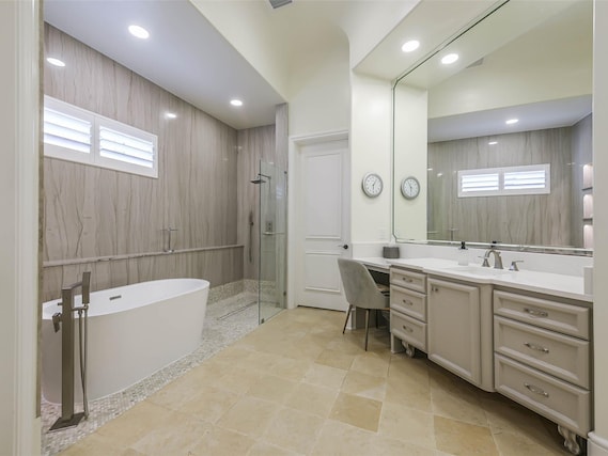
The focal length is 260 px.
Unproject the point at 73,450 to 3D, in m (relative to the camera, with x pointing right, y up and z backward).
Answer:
(-1.18, -1.14, -1.32)

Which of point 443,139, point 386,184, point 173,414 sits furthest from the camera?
point 386,184

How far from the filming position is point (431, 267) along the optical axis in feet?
6.61

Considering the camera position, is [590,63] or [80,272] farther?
[80,272]

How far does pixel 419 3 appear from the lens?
1986mm

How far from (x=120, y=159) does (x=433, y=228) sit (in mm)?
3380

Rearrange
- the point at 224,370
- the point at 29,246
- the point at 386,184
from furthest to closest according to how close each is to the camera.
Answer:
the point at 386,184, the point at 224,370, the point at 29,246

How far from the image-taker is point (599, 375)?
3.73 feet

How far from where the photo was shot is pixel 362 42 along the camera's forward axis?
272 cm

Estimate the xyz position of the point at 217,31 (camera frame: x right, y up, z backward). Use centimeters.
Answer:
(-75, 170, -222)

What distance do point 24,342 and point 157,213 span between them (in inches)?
91.5

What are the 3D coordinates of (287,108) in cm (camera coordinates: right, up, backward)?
(-22, 170, -364)

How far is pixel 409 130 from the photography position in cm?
292

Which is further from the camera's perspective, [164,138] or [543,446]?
[164,138]

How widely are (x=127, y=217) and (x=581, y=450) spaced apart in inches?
153

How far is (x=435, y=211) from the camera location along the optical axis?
2625 mm

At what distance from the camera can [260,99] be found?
3483 mm

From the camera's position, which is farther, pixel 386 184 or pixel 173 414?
pixel 386 184

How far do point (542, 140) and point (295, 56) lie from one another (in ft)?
9.95

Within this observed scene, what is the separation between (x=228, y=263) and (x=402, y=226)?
9.11ft

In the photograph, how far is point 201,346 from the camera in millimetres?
2476

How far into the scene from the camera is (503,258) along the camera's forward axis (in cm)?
199

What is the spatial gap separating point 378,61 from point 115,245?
134 inches
